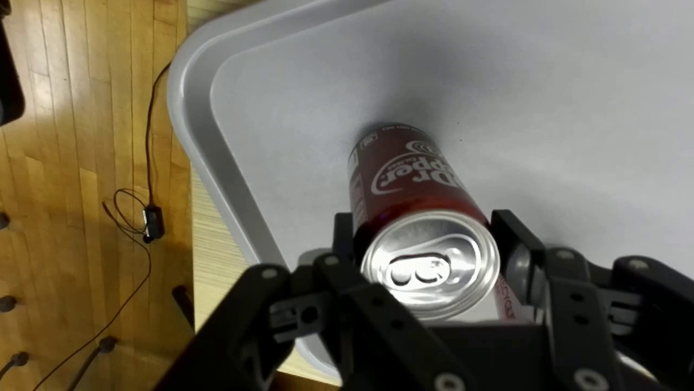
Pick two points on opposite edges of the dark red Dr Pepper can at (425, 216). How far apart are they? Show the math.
True size ≈ 5.1 cm
Edge pixels: (360, 261), (465, 189)
Size in the image = √((465 − 360)² + (261 − 189)²) = 127 px
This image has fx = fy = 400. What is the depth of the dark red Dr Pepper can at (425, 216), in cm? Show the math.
Depth = focal length × true size ÷ size in the image = 400 × 5.1 ÷ 127 = 16.1 cm
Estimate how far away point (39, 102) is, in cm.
110.9
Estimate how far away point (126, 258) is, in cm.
136.7
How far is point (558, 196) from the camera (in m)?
0.24
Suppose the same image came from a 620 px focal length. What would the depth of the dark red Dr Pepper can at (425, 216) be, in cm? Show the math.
Depth = focal length × true size ÷ size in the image = 620 × 5.1 ÷ 127 = 24.9 cm
